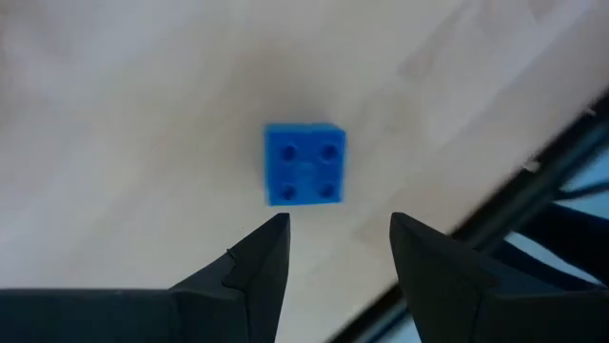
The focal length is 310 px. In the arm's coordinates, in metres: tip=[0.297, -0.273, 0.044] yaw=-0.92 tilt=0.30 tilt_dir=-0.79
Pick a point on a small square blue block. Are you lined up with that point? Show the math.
Small square blue block: at (304, 165)
Where the gripper would land: (312, 201)
Offset right in the picture ≈ -0.003 m
Offset up in the picture ≈ 0.016 m
Picture right, in the arm's axes = (cos(yaw), sin(yaw)) = (cos(-0.92), sin(-0.92)) = (0.606, -0.796)
Picture up, in the arm's axes = (-sin(yaw), cos(yaw)) = (0.796, 0.606)
Move = offset right * picture right + offset up * picture up = -0.003 * (0.606, -0.796) + 0.016 * (0.796, 0.606) = (0.011, 0.012) m
New position = tip + move = (0.297, -0.273) + (0.011, 0.012) = (0.308, -0.261) m
Distance to move = sqrt(0.011^2 + 0.012^2) = 0.016 m
Lined up (within 0.02 m)? 0.016 < 0.02, so yes
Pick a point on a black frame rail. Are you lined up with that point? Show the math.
Black frame rail: at (533, 191)
Where the gripper would land: (312, 201)
Offset right in the picture ≈ 0.137 m
Offset up in the picture ≈ -0.013 m (as if seen from straight overhead; perspective puts the point's pixel above the landing spot)
Picture right, in the arm's axes = (cos(yaw), sin(yaw)) = (cos(-0.92), sin(-0.92)) = (0.606, -0.796)
Picture up, in the arm's axes = (-sin(yaw), cos(yaw)) = (0.796, 0.606)
Move = offset right * picture right + offset up * picture up = 0.137 * (0.606, -0.796) + (-0.013) * (0.796, 0.606) = (0.073, -0.117) m
New position = tip + move = (0.297, -0.273) + (0.073, -0.117) = (0.370, -0.390) m
Distance to move = sqrt(0.073^2 + (-0.117)^2) = 0.138 m
Lined up (within 0.02 m)? 0.138 >= 0.02, so no
